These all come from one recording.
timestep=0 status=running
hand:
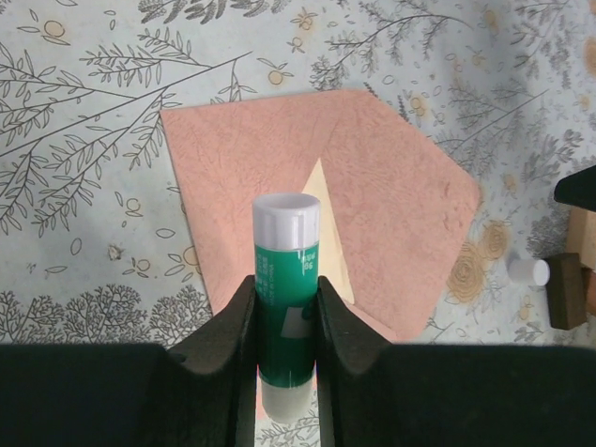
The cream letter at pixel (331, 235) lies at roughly 236 mm from the camera.
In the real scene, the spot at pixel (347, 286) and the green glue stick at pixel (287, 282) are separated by 129 mm, point to point.
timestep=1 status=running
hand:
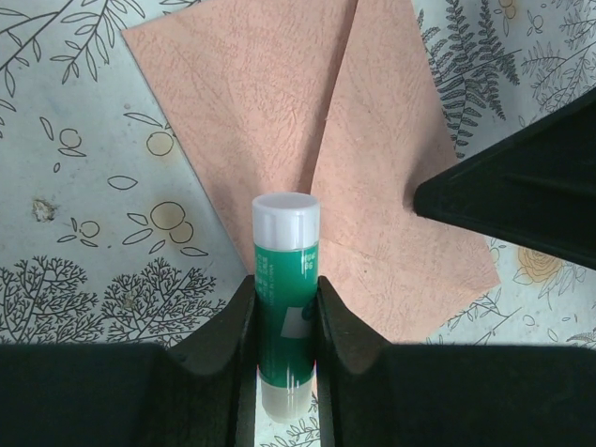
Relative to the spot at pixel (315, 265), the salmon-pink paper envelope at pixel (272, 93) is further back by 27 mm.
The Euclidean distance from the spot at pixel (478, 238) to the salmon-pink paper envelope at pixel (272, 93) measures 120 mm.
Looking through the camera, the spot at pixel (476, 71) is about 186 mm away.
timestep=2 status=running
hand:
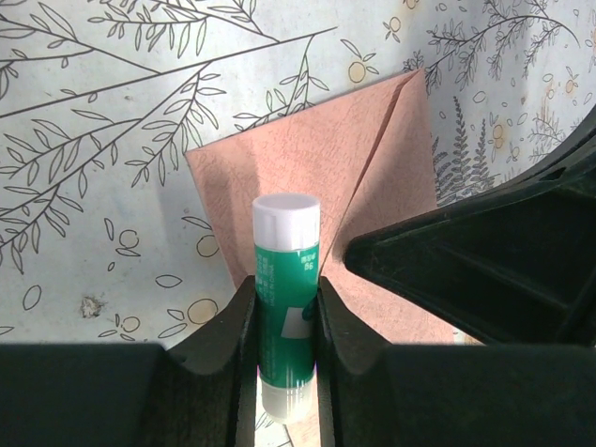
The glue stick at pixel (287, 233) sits 110 mm from the camera.
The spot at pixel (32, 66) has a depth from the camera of 102 mm.
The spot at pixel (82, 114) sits 110 mm from the camera.
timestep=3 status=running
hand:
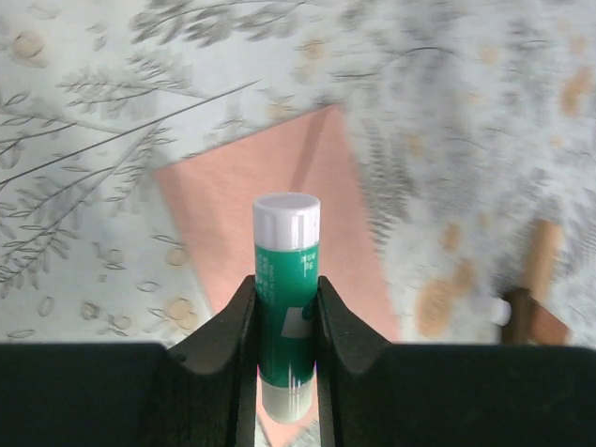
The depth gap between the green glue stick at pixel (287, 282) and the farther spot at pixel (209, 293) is 76 mm.
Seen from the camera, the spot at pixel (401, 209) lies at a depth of 269 mm.
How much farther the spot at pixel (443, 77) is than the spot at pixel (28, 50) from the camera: 142 mm.
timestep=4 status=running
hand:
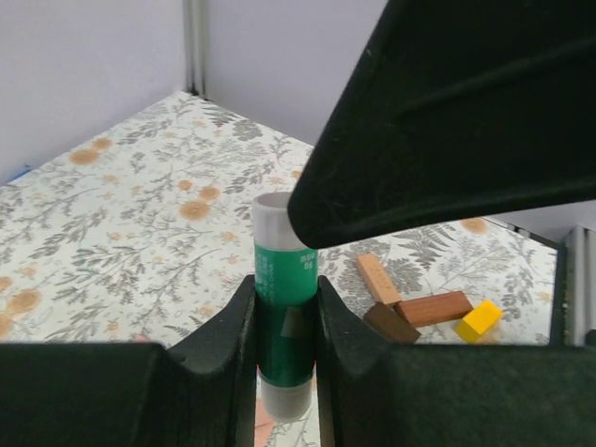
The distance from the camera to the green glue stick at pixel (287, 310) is 118 mm.
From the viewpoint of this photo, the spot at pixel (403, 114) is 80 mm away.
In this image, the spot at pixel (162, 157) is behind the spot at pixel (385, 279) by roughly 134 mm.
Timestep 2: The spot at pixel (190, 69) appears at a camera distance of 124 mm.
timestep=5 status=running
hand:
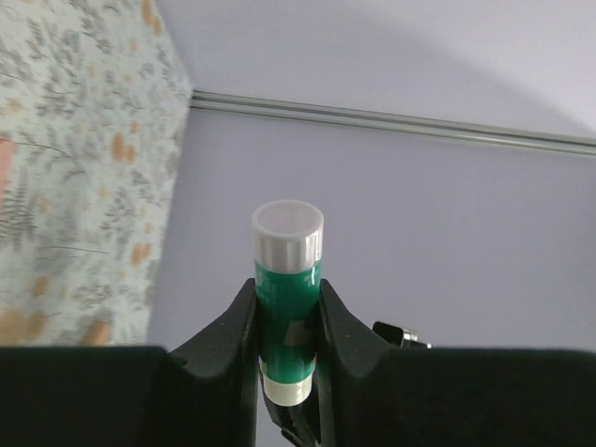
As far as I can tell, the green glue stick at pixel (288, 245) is 106 mm from the camera.
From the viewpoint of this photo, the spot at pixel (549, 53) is 628 mm away.
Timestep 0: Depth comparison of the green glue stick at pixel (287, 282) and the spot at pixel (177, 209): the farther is the spot at pixel (177, 209).
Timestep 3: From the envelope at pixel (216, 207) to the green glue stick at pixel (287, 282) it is 86 mm.
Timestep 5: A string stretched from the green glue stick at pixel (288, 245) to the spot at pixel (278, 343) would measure 35 mm.
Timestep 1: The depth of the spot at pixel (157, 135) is 133 mm.
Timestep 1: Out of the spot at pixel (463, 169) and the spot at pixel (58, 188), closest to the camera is the spot at pixel (58, 188).
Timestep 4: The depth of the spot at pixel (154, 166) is 609 mm.
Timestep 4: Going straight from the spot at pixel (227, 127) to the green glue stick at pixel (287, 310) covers 631 mm.
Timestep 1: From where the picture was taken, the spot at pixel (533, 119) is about 205 mm away.
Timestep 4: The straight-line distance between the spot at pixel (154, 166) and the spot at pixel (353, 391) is 604 mm.
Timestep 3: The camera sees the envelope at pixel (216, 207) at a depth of 190 mm.
